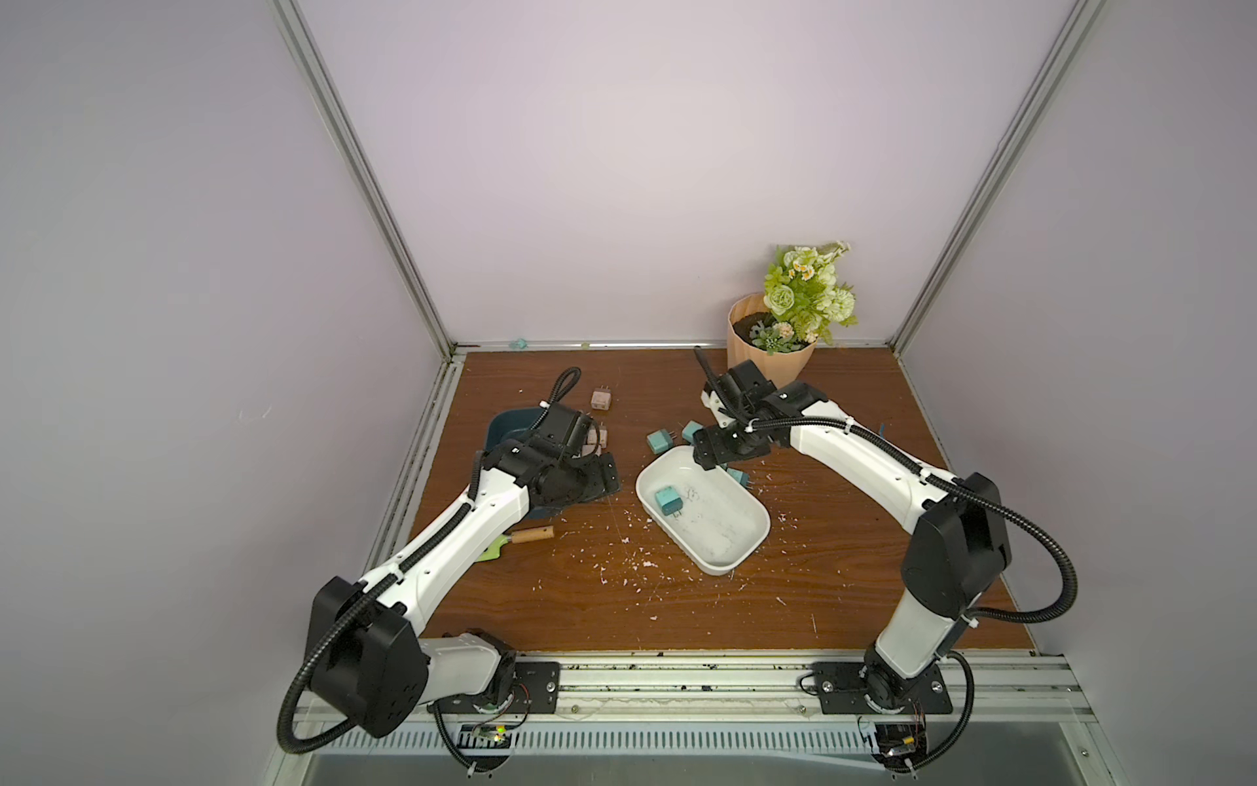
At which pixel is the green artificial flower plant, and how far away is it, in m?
(804, 300), 0.934 m
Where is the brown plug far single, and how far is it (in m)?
(600, 397), 1.100 m
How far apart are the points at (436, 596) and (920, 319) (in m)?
1.18
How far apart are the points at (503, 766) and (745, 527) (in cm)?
53.8
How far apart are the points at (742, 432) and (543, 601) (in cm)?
46.8
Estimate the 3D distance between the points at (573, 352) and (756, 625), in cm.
75.5
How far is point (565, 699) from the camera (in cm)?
74.6
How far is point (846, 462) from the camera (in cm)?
54.8
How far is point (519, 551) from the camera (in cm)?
89.5
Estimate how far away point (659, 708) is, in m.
0.74
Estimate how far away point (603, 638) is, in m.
0.80
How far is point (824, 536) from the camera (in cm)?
91.2
